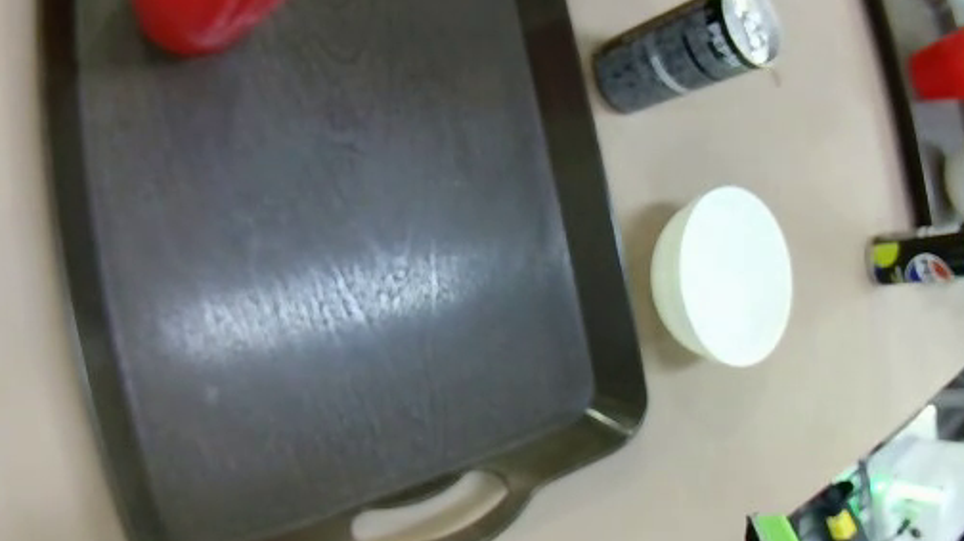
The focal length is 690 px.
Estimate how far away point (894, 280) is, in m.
0.53
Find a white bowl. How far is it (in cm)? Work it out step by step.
Pixel: (725, 278)
Endpoints: (722, 186), (722, 364)
Apparent size = 364 - 186 = 178 px
Physical size ~ 11.1 cm
Depth = focal length * physical size / apparent size = 690 * 11.1 / 178 = 43.0 cm
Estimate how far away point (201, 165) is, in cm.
29.1
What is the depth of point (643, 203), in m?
0.43
